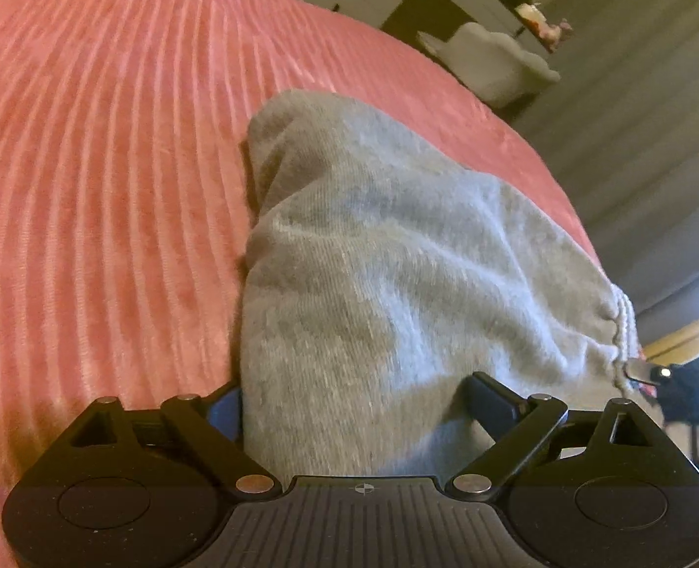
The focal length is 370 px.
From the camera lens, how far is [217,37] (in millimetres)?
232

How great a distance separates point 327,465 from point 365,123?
0.444 ft

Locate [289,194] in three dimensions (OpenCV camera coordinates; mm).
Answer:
(-24, -35, 144)

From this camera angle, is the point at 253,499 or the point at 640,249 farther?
the point at 640,249

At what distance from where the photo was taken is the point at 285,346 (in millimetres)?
110

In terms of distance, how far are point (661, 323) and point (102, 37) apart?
1537mm

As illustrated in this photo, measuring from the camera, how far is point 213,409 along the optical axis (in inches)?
3.74

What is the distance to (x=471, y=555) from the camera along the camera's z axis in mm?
42

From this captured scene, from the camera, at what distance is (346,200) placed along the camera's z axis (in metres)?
0.131

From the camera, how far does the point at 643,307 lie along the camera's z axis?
101.8 cm

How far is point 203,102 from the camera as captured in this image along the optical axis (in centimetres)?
18.9

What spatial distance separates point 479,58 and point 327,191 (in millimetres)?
1473

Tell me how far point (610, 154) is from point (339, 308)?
5.182ft

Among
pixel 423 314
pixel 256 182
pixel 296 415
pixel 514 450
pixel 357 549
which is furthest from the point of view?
pixel 256 182

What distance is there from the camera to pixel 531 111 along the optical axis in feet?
4.889

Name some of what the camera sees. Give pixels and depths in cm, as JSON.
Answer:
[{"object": "grey knit cotton sweatpants", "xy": [387, 268], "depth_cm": 12.3}, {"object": "pink ribbed bedspread", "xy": [106, 169], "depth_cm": 13.4}]

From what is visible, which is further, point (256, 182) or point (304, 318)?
point (256, 182)

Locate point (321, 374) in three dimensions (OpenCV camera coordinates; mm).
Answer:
(-8, 26, 106)
